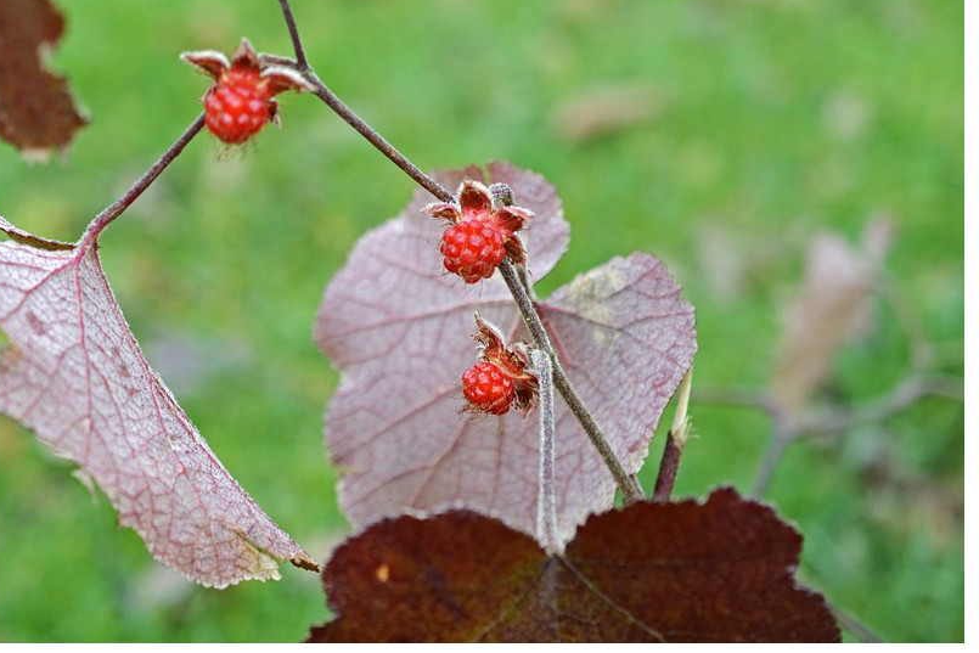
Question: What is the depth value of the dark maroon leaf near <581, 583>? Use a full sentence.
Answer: Along the camera's viewing axis, the dark maroon leaf near <581, 583> is 29.0 centimeters out.

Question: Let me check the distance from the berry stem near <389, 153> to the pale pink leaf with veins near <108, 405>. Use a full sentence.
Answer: Taking depth into account, the berry stem near <389, 153> and the pale pink leaf with veins near <108, 405> are 5.9 centimeters apart.

